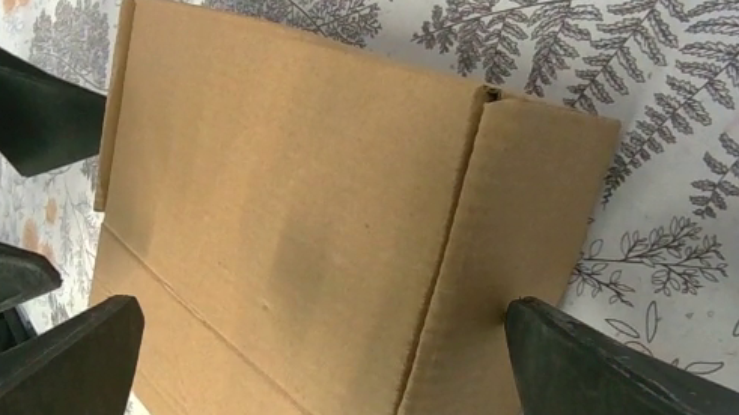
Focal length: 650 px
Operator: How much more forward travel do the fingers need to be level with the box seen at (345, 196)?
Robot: 0.024 meters
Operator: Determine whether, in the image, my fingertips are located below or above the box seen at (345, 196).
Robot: below
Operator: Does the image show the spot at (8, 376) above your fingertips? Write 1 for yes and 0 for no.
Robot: 0
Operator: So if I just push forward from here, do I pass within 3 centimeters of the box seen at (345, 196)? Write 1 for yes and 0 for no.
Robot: 1
